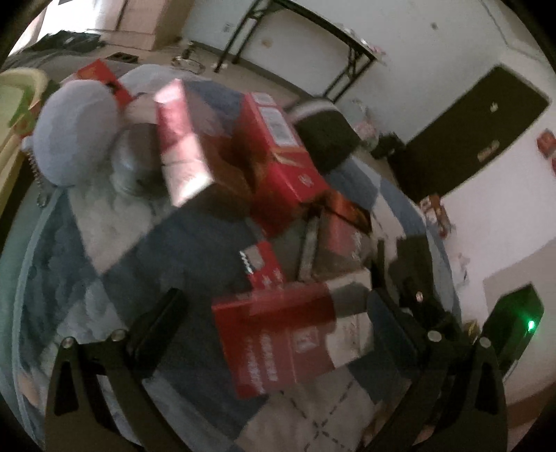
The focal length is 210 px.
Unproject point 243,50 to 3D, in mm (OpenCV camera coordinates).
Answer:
(-290, -1660, 1456)

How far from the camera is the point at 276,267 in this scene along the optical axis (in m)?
0.152

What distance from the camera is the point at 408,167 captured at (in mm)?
2011

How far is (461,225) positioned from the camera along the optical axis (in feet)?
4.387

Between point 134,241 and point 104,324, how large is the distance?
0.183ft

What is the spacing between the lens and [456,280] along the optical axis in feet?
3.458

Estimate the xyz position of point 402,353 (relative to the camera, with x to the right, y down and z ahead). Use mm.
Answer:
(50, 48, 65)

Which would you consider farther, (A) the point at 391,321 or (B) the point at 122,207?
(B) the point at 122,207

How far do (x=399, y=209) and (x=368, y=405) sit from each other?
267 millimetres

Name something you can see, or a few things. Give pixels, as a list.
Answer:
- pale blue round cushion (76, 132)
- smaller red box (344, 223)
- pink-and-white carton (184, 146)
- large red box (278, 153)
- blue-and-white checked rug (80, 243)
- red-and-white carton (278, 334)

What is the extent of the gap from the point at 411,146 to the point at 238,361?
2.684m

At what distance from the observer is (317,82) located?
1.701m

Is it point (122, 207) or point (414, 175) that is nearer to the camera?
point (122, 207)

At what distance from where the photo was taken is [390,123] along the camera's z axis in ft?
6.356

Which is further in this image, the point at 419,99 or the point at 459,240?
the point at 419,99

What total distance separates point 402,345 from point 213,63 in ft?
6.369

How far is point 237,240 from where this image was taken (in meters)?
0.153

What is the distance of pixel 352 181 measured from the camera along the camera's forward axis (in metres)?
0.262
